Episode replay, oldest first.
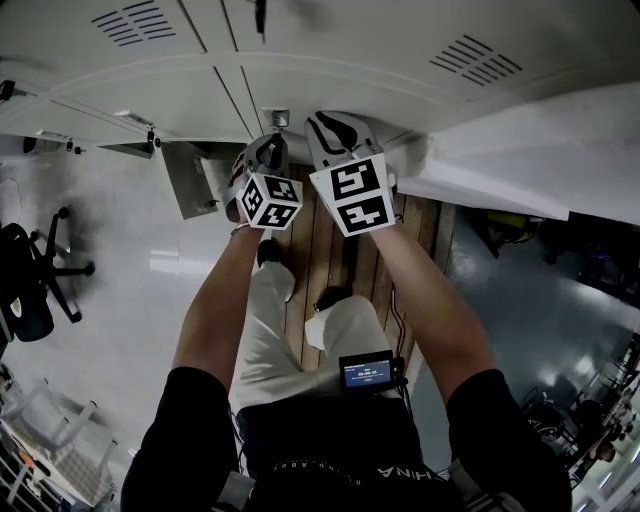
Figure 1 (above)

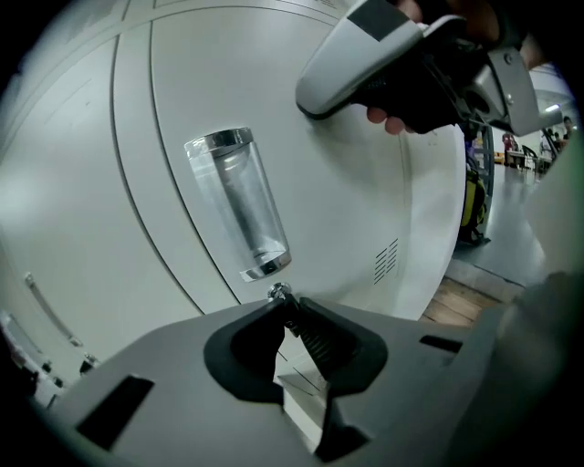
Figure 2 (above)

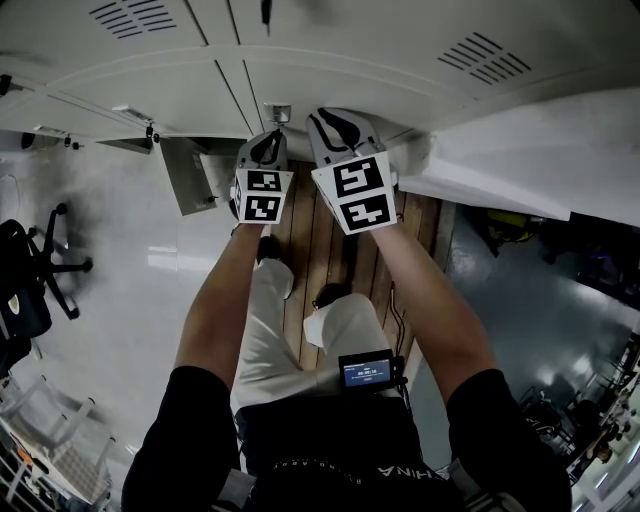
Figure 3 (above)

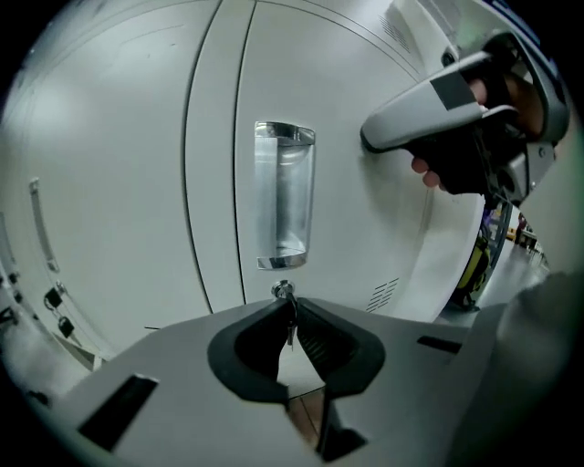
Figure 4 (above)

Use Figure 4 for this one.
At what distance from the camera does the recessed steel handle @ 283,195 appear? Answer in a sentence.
The depth is 10 centimetres.
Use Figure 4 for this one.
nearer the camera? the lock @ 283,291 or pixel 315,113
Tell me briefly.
Pixel 315,113.
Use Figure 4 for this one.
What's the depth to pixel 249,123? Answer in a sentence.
I'd say 8 centimetres.
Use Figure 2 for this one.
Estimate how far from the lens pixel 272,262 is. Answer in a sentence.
It's 12 centimetres away.
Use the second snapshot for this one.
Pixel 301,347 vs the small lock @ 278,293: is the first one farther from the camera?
Yes
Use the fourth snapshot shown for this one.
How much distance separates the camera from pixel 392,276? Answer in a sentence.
It's 19 centimetres away.
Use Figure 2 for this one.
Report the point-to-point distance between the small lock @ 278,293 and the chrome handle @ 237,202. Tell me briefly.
About 9 centimetres.
